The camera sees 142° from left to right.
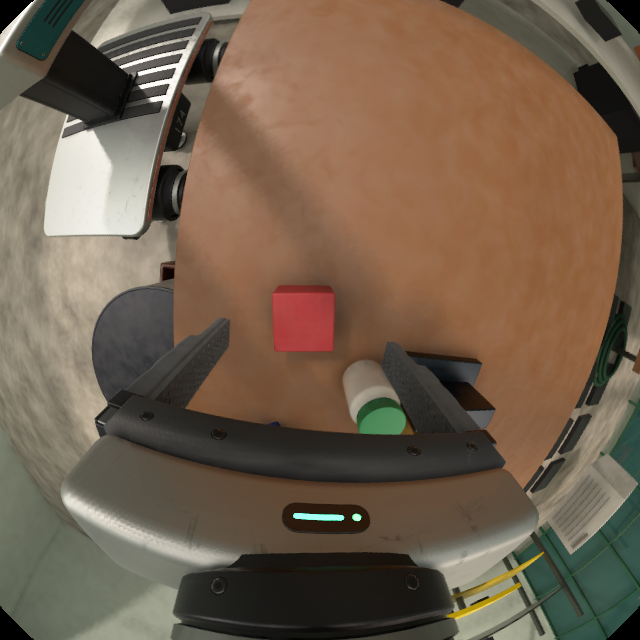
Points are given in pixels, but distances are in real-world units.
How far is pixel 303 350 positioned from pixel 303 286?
0.070 m

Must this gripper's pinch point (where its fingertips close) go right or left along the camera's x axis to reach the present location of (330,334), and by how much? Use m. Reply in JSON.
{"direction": "right", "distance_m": 0.020}

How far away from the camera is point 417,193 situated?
0.263 m

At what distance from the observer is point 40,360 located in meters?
1.096

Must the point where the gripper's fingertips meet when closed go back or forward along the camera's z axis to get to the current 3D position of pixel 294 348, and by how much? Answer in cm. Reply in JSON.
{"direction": "forward", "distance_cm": 4.8}

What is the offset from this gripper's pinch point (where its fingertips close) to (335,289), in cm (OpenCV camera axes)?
(2.7, -5.4, 8.4)

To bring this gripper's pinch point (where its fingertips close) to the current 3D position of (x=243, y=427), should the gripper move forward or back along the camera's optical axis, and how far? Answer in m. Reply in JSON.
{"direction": "back", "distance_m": 0.137}

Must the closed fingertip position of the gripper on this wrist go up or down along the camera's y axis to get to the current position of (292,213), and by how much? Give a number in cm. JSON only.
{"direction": "up", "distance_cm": 13.6}

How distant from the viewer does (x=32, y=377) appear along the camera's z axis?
1131mm

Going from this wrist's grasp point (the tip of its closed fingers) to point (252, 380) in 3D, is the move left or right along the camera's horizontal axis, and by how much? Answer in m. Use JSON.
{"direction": "left", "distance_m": 0.077}

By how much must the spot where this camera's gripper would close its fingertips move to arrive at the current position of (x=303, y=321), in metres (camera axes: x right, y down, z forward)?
(-0.006, -0.018, 0.041)

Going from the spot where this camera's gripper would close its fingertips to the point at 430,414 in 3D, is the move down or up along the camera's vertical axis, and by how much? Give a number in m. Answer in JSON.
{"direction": "down", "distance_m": 0.030}

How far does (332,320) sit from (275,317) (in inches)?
2.16

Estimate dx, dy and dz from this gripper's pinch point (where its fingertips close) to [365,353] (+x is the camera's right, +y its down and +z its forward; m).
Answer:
(0.066, 0.022, 0.108)

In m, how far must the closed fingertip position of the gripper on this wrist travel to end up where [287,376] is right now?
0.127

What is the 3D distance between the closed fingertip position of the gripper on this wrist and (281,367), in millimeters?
121

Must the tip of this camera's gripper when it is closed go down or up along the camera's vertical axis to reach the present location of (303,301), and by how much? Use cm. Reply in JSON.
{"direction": "up", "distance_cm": 3.7}

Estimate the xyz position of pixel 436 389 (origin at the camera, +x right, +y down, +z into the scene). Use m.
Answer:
(0.066, 0.040, 0.134)

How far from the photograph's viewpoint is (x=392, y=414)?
225 mm

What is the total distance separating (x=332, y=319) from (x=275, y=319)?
0.055 m
